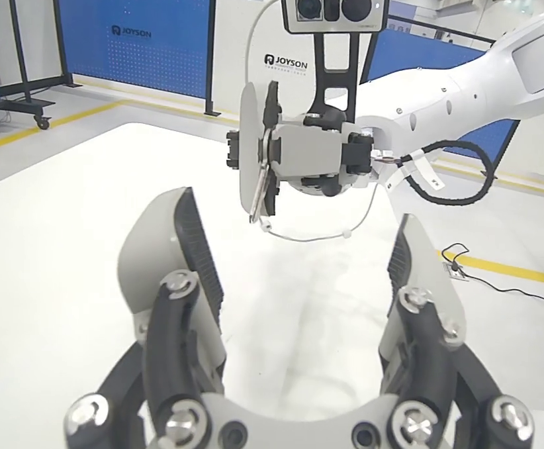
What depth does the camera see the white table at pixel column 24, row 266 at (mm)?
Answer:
roughly 327 mm
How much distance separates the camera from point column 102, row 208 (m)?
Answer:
roughly 0.430 m
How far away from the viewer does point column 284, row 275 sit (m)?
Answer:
roughly 0.383 m
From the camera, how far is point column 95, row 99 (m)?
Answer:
roughly 3.055 m
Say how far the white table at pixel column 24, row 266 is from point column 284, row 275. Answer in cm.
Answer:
roughly 26.8 cm
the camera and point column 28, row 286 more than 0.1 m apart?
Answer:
yes
